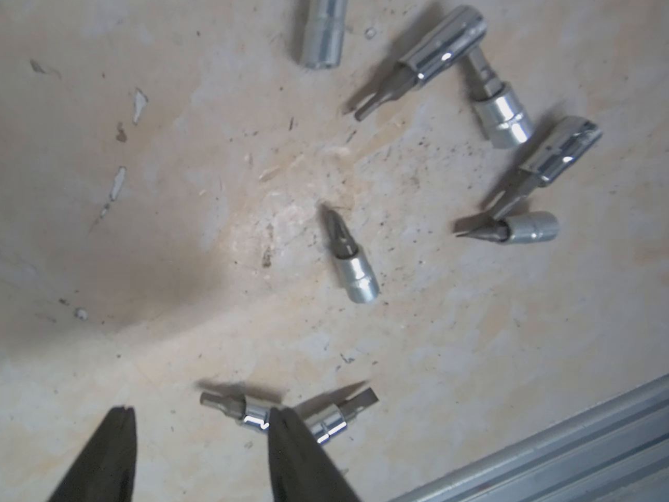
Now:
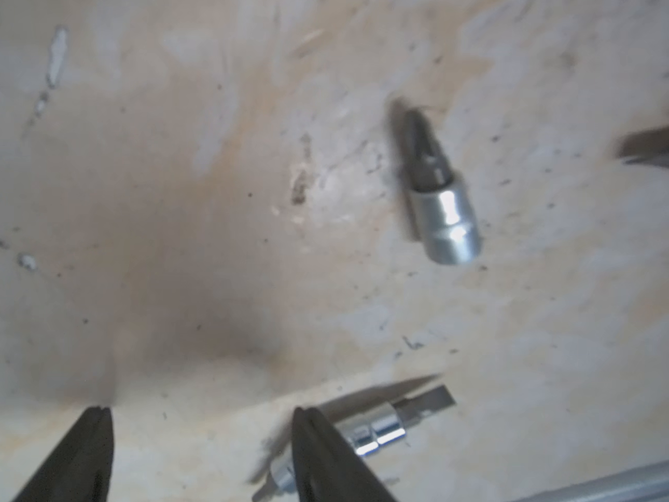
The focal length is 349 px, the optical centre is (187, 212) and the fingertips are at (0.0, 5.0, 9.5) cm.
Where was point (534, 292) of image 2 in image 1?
[420, 317]
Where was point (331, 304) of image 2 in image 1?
[291, 333]
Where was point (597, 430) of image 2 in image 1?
[479, 416]
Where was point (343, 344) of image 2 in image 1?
[300, 362]
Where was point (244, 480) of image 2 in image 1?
[232, 481]
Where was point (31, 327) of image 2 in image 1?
[77, 363]
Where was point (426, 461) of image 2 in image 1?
[365, 452]
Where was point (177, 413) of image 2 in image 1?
[182, 426]
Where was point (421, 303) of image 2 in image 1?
[350, 330]
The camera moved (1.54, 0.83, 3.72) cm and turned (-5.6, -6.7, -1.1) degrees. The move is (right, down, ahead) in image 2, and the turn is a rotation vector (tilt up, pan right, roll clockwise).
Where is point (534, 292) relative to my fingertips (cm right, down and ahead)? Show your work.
Same point in image 1: (420, 317)
Lens distortion: small
Corrected for the turn = (420, 317) rotated by (5.6, 6.7, 1.1) degrees = (475, 293)
Shift in x = 475 - 534 = -59 px
Pixels from centre = 475 - 187 = 288 px
Depth = (focal length × move right - pixels from centre × move ahead) / shift = (349 × 1.54 - 288 × 3.72) / (-59) = (537.46 - 1071.36) / (-59) = -533.9 / (-59) = 9.0 cm
Right of the camera ≈ 9.0 cm
Down from the camera ≈ 1.9 cm
Offset = (right, down, depth) - fingertips = (9.0, 1.9, 9.0) - (0.0, 5.0, 9.5) = (9.0, -3.1, -0.5) cm
If I closed now, would that point be between the fingertips? no
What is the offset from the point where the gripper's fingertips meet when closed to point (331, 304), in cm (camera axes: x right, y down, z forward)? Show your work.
Same point in image 1: (291, 333)
Lens distortion: small
Corrected for the turn = (291, 333) rotated by (5.6, 6.7, 1.1) degrees = (331, 302)
Shift in y = 302 - 304 = -2 px, too small to triangulate
Depth ≈ 8.7 cm
Right of the camera ≈ 3.6 cm
Down from the camera ≈ 2.1 cm
Offset = (right, down, depth) - fingertips = (3.6, 2.1, 8.7) - (0.0, 5.0, 9.5) = (3.6, -2.9, -0.8) cm
If I closed now, would that point be between the fingertips? no
